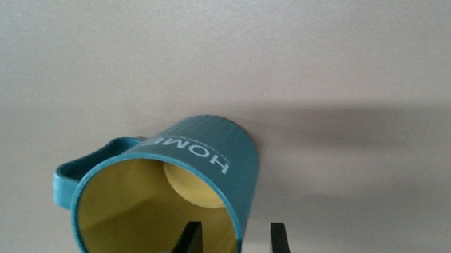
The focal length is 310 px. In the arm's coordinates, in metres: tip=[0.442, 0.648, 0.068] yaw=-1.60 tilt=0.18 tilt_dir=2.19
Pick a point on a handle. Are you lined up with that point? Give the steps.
Handle: at (68, 175)
Where the gripper would land: (237, 240)
Offset right in the image ≈ -0.109 m
Offset up in the image ≈ 0.025 m
Image right, in the arm's axes = (cos(yaw), sin(yaw)) = (cos(-1.60), sin(-1.60)) = (-0.029, -1.000)
Image up, in the arm's axes = (-sin(yaw), cos(yaw)) = (1.000, -0.029)
Move = offset right * image right + offset up * image up = -0.109 * (-0.029, -1.000) + 0.025 * (1.000, -0.029) = (0.028, 0.108) m
Goal = tip + move = (0.442, 0.648) + (0.028, 0.108) = (0.470, 0.756) m
Length of the move = sqrt(0.028^2 + 0.108^2) = 0.112 m
Lined up (within 0.02 m)? 0.112 >= 0.02, so no
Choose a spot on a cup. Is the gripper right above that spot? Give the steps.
Cup: at (132, 194)
Where the gripper would land: (237, 240)
Offset right in the image ≈ -0.072 m
Offset up in the image ≈ 0.010 m
Image right, in the arm's axes = (cos(yaw), sin(yaw)) = (cos(-1.60), sin(-1.60)) = (-0.029, -1.000)
Image up, in the arm's axes = (-sin(yaw), cos(yaw)) = (1.000, -0.029)
Move = offset right * image right + offset up * image up = -0.072 * (-0.029, -1.000) + 0.010 * (1.000, -0.029) = (0.012, 0.072) m
Goal = tip + move = (0.442, 0.648) + (0.012, 0.072) = (0.454, 0.720) m
Length of the move = sqrt(0.012^2 + 0.072^2) = 0.073 m
Lined up (within 0.02 m)? 0.073 >= 0.02, so no
